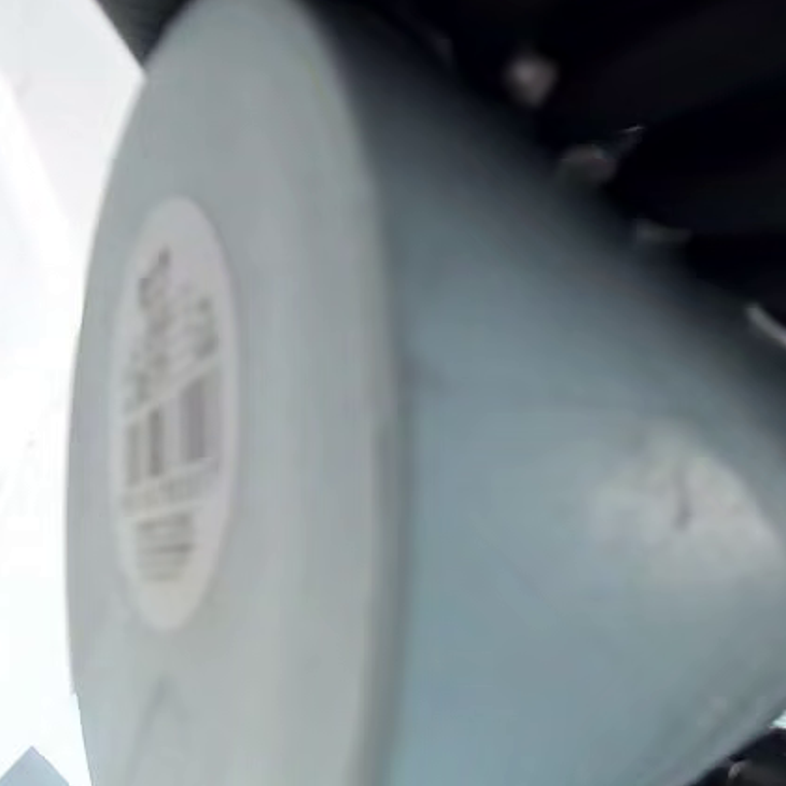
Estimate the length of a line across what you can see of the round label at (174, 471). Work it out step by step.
True size ≈ 5.0 cm
Opposite edges: (174, 200), (174, 626)
Size in the image = 626 - 200 = 426 px
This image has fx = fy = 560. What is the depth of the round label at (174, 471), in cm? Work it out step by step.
Distance = focal length · true size / size in the image = 560 · 5.0 / 426 = 6.6 cm
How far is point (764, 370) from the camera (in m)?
0.067
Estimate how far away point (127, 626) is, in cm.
7.4
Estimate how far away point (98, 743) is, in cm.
8.0
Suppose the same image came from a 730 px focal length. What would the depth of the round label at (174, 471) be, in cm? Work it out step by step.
Distance = focal length · true size / size in the image = 730 · 5.0 / 426 = 8.6 cm
